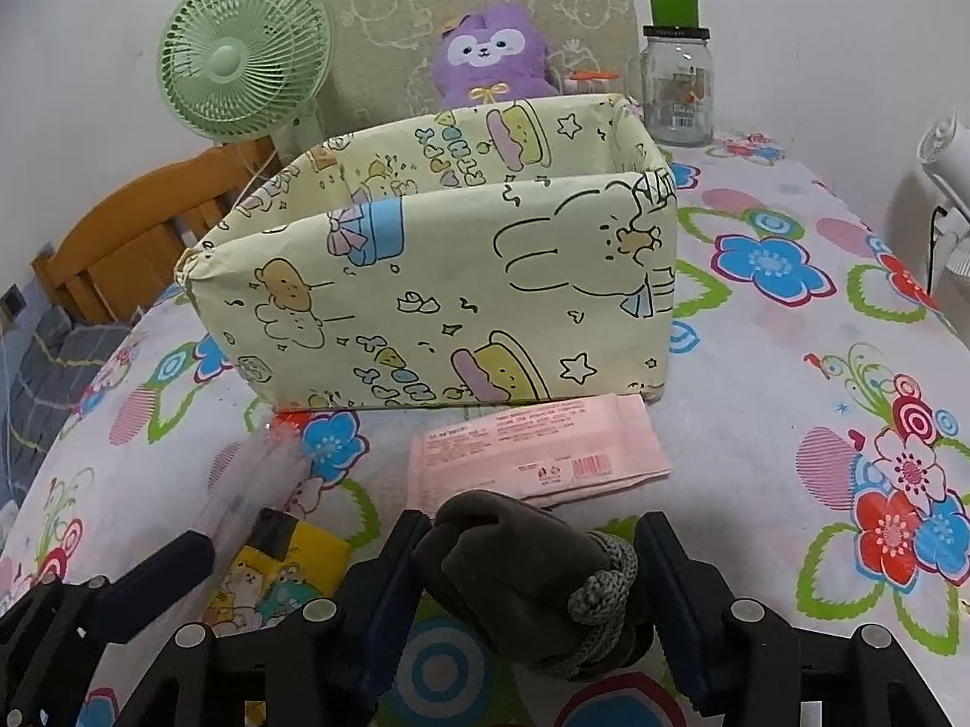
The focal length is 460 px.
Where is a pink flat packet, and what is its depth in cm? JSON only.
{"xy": [537, 449], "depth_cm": 16.2}
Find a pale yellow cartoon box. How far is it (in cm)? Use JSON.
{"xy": [454, 297], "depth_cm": 14.9}
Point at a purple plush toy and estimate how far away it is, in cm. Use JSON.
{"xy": [492, 57], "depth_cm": 39.8}
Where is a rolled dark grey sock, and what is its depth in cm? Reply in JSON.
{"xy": [529, 583], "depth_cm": 8.7}
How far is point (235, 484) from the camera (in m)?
0.161
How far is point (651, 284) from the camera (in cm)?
14.3
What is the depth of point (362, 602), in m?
0.079
